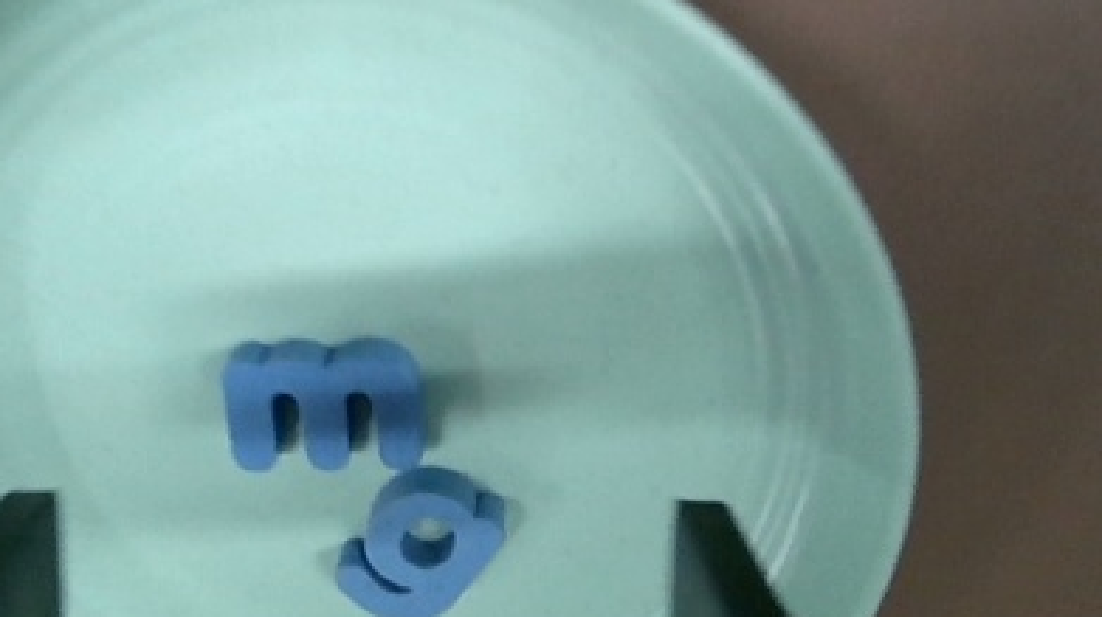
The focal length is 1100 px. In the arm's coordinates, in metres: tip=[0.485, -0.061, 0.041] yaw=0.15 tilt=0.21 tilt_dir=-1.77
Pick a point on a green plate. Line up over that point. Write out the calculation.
Green plate: pixel (91, 77)
Going straight down, the gripper lands at: (397, 419)
Error right in the image: about -0.052 m
Error up in the image: about 0.064 m
Image right, in the arm's axes = (cos(yaw), sin(yaw)) = (cos(0.15), sin(0.15)) = (0.989, 0.149)
Image up, in the arm's axes = (-sin(yaw), cos(yaw)) = (-0.149, 0.989)
Move = error right * image right + error up * image up = -0.052 * (0.989, 0.149) + 0.064 * (-0.149, 0.989) = (-0.061, 0.056) m
New position = tip + move = (0.485, -0.061) + (-0.061, 0.056) = (0.424, -0.005) m
Length of the move = sqrt((-0.061)^2 + 0.056^2) = 0.083 m
Lined up before moving (within 0.02 m)? 0.083 >= 0.02, so no
